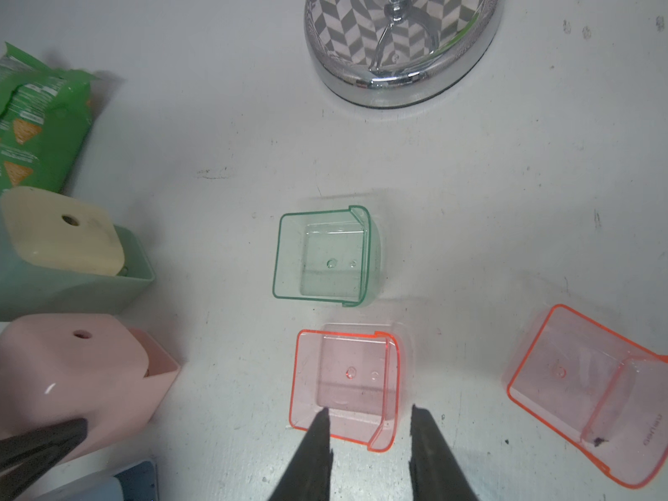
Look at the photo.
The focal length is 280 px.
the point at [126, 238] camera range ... 24.8 centimetres.
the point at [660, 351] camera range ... 13.5 centimetres.
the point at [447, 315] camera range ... 16.9 centimetres.
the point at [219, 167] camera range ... 24.5 centimetres.
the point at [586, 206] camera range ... 16.0 centimetres.
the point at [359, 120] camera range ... 21.6 centimetres.
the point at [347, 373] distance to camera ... 17.8 centimetres.
